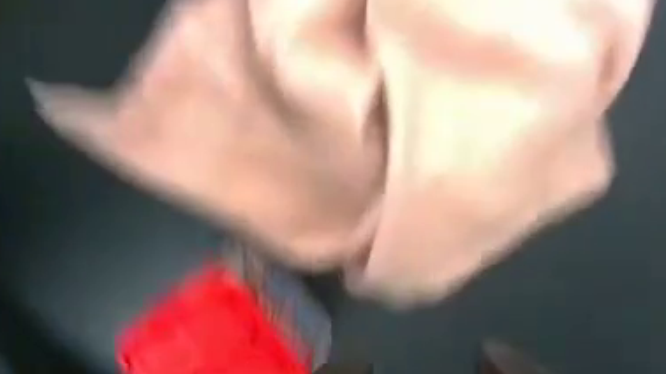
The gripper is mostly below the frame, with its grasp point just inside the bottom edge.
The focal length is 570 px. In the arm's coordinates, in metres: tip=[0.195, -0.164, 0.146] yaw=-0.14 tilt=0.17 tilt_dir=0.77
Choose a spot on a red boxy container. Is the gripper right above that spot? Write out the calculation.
Red boxy container: pixel (208, 360)
Going straight down, the gripper lands at: (369, 248)
Error right in the picture ≈ -0.056 m
Error up in the picture ≈ -0.027 m
Picture right, in the arm's axes = (cos(yaw), sin(yaw)) = (cos(-0.14), sin(-0.14)) = (0.990, -0.140)
Picture up, in the arm's axes = (-sin(yaw), cos(yaw)) = (0.140, 0.990)
Move = error right × picture right + error up × picture up = -0.056 × (0.990, -0.140) + (-0.027) × (0.140, 0.990) = (-0.059, -0.019) m
Target = tip + move = (0.195, -0.164) + (-0.059, -0.019) = (0.136, -0.183) m
Distance to move = √((-0.059)² + (-0.019)²) = 0.062 m
Lined up (within 0.02 m)? 0.062 ≥ 0.02, so no
